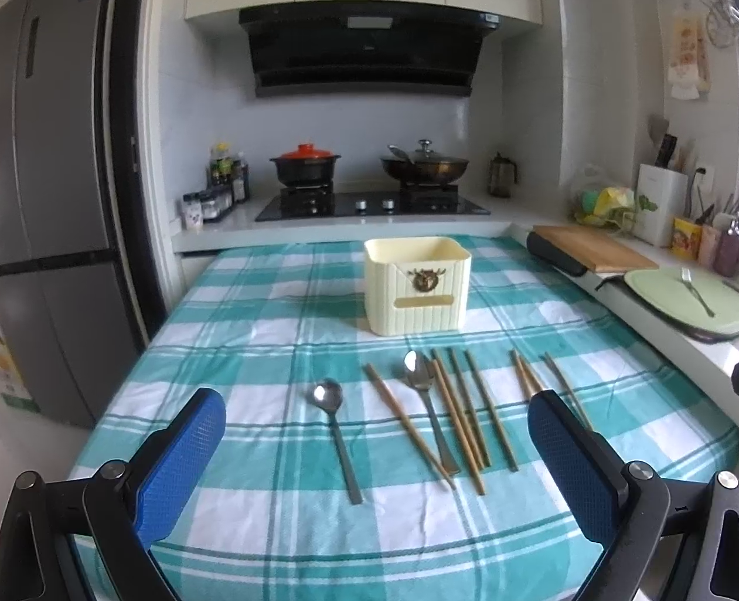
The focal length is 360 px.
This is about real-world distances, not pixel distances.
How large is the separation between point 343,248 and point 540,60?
3.344 ft

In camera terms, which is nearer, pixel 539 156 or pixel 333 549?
pixel 333 549

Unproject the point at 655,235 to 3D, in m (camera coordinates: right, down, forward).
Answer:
(0.882, -0.193, 0.848)

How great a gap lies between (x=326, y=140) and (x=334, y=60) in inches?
14.06

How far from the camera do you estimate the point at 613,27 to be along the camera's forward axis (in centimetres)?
74.8

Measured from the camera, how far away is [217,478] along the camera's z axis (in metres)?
0.320

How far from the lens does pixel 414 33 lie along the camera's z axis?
1063 millimetres

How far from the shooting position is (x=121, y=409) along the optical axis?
1.290ft

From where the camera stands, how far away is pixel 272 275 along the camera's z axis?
808 millimetres

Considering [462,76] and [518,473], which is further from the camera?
[462,76]

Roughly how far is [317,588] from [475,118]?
5.441ft

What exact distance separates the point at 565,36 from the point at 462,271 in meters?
1.033

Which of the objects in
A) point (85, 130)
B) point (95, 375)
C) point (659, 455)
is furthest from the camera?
point (95, 375)

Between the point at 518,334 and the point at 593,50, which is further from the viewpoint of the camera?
the point at 593,50

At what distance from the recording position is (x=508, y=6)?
34.98 inches

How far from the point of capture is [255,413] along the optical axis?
41.6cm

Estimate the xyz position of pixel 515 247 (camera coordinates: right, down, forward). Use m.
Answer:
(0.424, -0.153, 0.987)

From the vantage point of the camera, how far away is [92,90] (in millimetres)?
664

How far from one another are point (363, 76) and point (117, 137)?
0.923 metres

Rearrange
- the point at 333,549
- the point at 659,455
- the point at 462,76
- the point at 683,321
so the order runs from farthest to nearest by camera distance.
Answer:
the point at 462,76
the point at 683,321
the point at 659,455
the point at 333,549

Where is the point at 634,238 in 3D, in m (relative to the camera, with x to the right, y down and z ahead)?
(0.847, -0.192, 0.920)

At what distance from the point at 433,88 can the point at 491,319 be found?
43.64 inches

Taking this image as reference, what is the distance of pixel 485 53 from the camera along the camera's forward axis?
127.6cm
